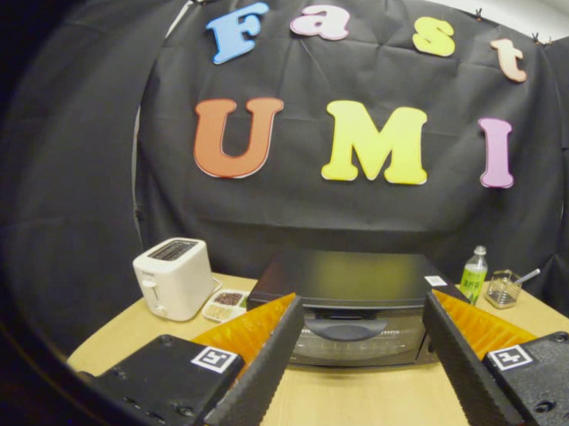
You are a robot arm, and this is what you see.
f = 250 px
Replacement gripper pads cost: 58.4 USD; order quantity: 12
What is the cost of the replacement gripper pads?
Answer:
58.4 USD
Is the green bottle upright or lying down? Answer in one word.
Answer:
Upright
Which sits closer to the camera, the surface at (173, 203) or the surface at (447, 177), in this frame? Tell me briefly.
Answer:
the surface at (447, 177)
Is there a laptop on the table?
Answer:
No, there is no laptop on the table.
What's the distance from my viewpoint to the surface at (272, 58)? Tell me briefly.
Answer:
Around 75.6 cm.
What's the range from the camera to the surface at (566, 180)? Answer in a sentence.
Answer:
Its depth is about 55.6 cm.
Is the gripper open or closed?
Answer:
The gripper is open.
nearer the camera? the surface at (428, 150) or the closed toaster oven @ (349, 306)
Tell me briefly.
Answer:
Looks like the closed toaster oven @ (349, 306).
